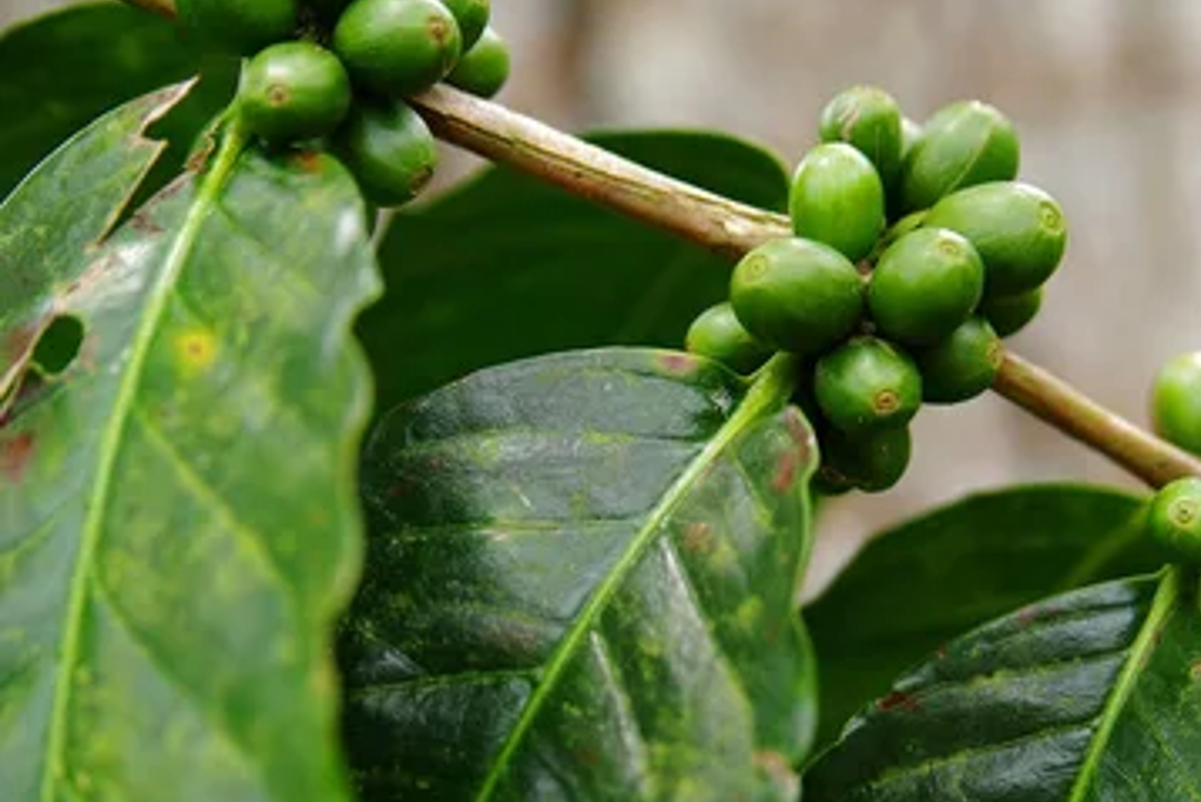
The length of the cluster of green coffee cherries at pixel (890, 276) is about 40 mm.
